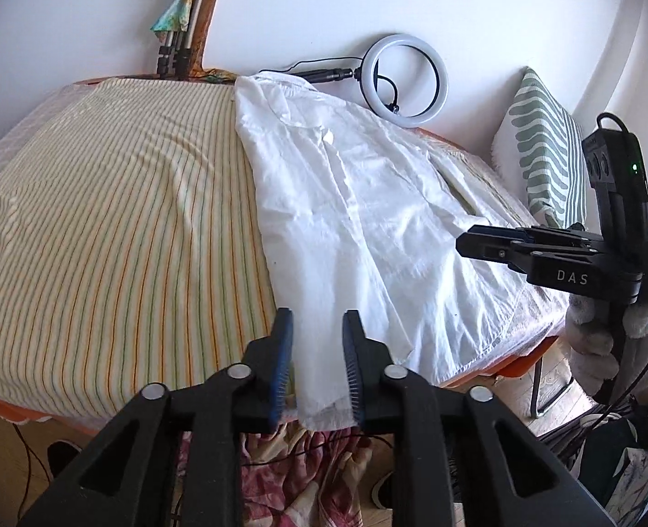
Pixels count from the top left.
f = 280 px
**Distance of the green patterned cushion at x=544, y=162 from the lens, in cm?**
Roughly 62.3 cm.

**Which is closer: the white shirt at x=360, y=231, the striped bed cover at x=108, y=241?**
The striped bed cover.

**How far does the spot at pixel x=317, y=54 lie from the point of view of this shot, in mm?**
Roughly 521 mm.

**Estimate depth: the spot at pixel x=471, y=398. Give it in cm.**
Roughly 6.4 cm.

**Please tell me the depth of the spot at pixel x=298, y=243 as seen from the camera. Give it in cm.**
Roughly 22.9 cm.

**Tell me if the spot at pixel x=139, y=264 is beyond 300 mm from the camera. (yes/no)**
No.

